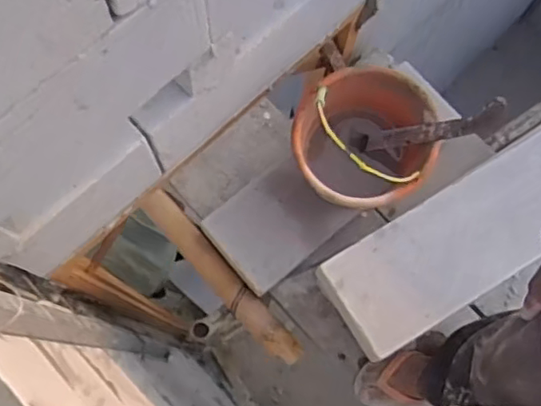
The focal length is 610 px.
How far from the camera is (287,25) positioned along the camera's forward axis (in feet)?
3.910

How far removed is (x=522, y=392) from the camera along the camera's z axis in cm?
85.8

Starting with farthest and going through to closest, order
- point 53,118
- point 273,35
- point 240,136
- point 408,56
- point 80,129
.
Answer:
point 408,56, point 240,136, point 273,35, point 80,129, point 53,118

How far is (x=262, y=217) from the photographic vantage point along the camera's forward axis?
1344 mm

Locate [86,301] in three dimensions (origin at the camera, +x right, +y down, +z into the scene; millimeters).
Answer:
(-457, 245, 1505)

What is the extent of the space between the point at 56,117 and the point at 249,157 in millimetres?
697

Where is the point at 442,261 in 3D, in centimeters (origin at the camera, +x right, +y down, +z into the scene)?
(32.9, 11.3, 118.0)

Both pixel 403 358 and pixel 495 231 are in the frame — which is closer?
pixel 495 231

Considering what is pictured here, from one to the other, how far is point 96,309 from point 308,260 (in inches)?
22.55

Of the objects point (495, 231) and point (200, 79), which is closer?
point (200, 79)

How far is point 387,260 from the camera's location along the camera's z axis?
1177 mm

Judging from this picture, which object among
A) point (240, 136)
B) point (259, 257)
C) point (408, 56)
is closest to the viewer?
point (259, 257)

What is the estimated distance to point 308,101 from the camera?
1186 millimetres

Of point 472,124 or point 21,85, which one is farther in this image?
point 472,124

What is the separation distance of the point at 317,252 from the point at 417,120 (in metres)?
0.362

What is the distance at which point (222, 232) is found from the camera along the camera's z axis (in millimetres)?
1341

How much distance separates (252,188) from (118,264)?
1.055 m

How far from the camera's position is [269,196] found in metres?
1.339

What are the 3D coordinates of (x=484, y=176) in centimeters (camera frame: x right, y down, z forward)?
(42.7, -5.3, 123.0)

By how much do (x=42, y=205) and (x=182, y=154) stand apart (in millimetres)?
324

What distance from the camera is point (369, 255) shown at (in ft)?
3.860

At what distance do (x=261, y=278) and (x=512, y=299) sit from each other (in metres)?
0.572

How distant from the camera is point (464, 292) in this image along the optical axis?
115.4 cm
